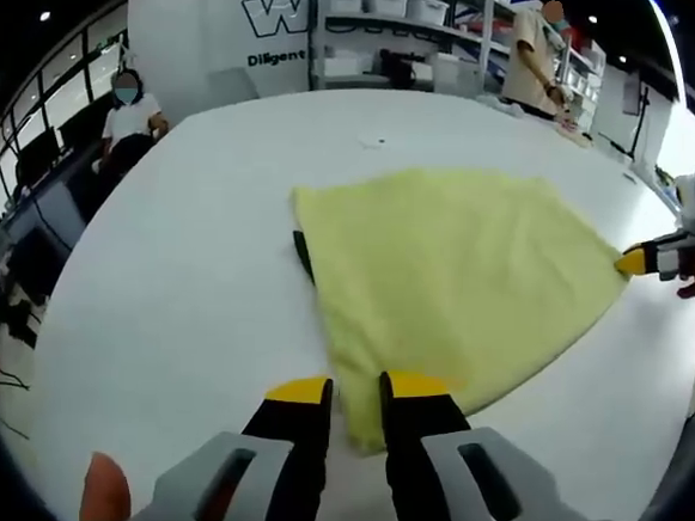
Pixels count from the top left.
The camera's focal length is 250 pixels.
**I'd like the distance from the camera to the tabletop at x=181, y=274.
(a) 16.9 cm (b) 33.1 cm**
(a) 16.9 cm

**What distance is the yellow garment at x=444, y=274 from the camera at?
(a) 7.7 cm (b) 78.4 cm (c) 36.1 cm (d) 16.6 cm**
(d) 16.6 cm

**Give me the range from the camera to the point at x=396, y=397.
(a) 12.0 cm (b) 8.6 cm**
(b) 8.6 cm

